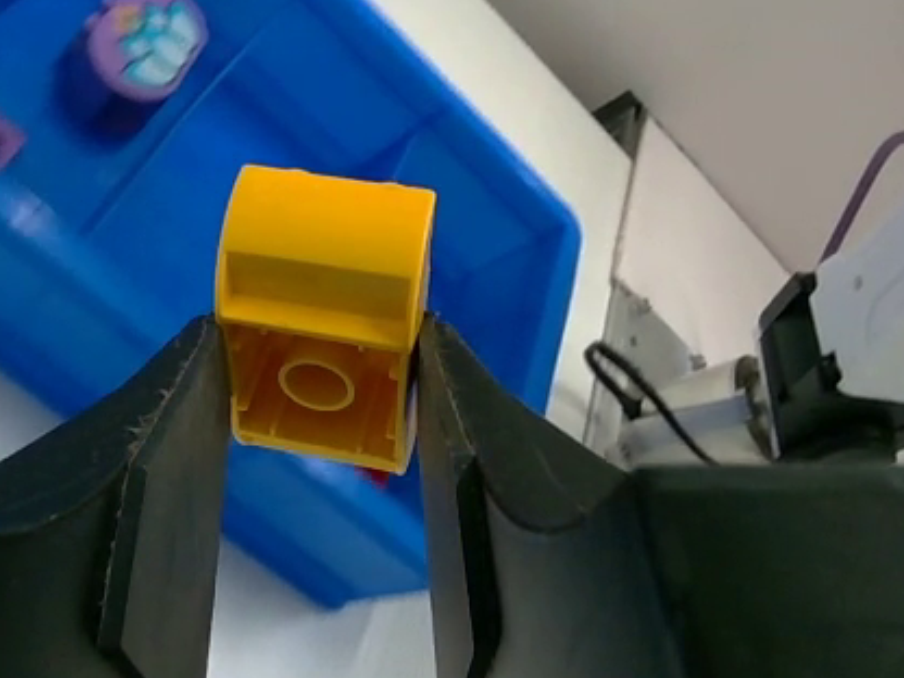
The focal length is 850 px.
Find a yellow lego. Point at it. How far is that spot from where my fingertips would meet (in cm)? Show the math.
Where the fingertips would meet: at (323, 343), depth ~ 14.9 cm
Yellow lego: at (322, 257), depth ~ 13.0 cm
Ahead = object depth - fingertip depth = 13.0 - 14.9 = -1.9 cm
Right of the fingertips ~ 0.1 cm
Down from the fingertips ~ -1.5 cm
Straight-line distance = sqrt(ahead**2 + right**2 + down**2) = sqrt((-1.9)**2 + 0.1**2 + (-1.5)**2) = 2.4 cm
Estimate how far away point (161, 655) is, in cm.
9.2
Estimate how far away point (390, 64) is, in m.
0.374
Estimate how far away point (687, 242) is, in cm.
64.7
